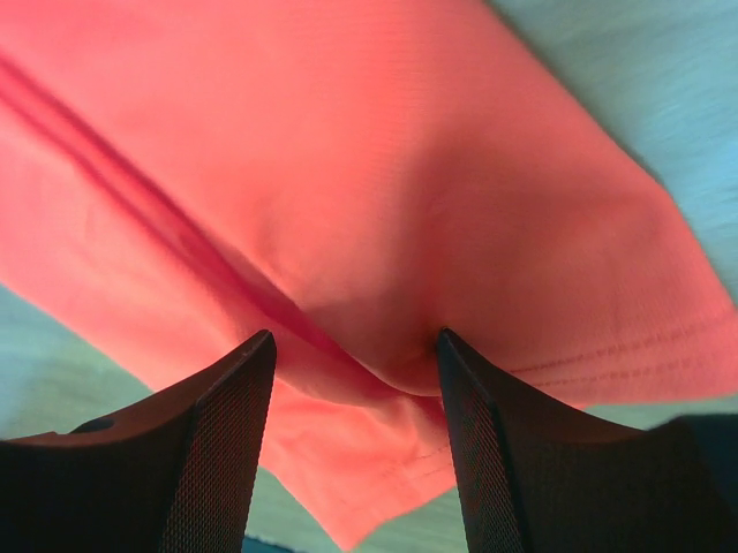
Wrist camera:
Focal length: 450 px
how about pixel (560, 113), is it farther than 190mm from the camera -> no
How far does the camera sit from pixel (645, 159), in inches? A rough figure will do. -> Its depth is about 4in.
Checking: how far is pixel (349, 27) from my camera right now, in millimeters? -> Maybe 110mm.
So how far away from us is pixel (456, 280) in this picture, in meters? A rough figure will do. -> That's 0.14m.
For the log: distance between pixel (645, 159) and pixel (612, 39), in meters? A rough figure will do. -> Close to 0.03m.
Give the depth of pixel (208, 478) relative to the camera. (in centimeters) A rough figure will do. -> It's about 9cm away.
